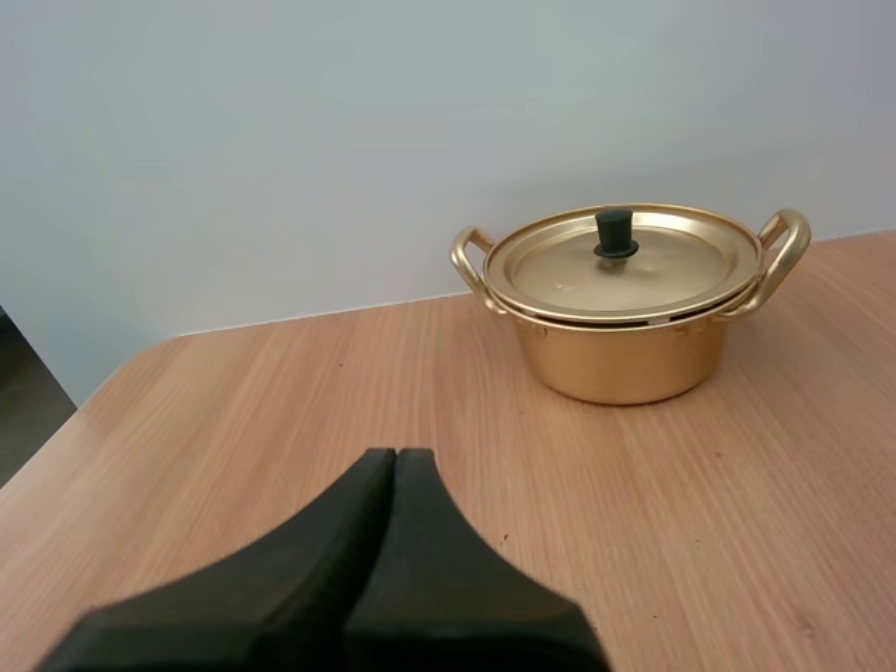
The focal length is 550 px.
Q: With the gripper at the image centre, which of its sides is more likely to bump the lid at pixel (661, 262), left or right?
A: Right.
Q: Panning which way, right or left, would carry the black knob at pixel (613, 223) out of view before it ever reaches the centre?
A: Left.
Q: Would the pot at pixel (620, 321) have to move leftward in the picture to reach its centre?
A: Yes.
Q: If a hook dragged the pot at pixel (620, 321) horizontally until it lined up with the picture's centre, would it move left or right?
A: Left.
